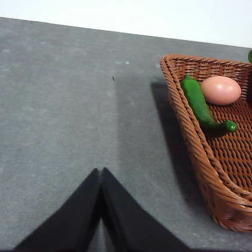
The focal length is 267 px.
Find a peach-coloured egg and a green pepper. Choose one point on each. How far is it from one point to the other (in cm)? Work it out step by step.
Peach-coloured egg: at (220, 90), depth ≈ 39.0 cm
Green pepper: at (201, 103), depth ≈ 35.5 cm
Gap across the image ≈ 4.6 cm
Depth gap = 39.0 − 35.5 = 3.5 cm
Straight-line distance = √(gap across the image² + depth gap²) = √(4.6² + 3.5²) = 5.8 cm
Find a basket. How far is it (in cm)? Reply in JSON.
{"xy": [220, 187], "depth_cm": 20.3}
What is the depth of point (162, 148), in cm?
32.9
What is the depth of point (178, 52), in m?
0.63
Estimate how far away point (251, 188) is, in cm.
27.5
